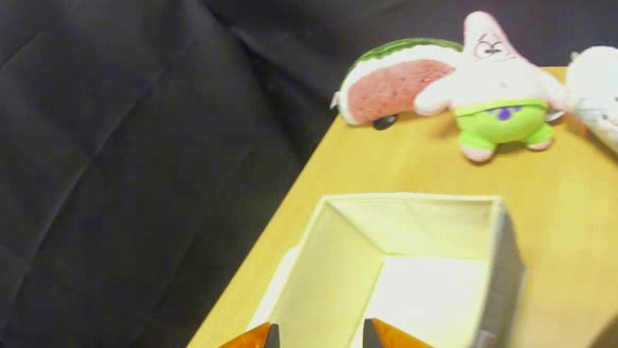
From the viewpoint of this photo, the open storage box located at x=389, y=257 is 44.3cm away.
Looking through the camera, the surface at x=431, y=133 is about 57.7cm away.
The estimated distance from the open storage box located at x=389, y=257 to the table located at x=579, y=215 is 26.0cm.
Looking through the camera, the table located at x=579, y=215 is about 32.0cm away.
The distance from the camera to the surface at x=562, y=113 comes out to 38.4cm.
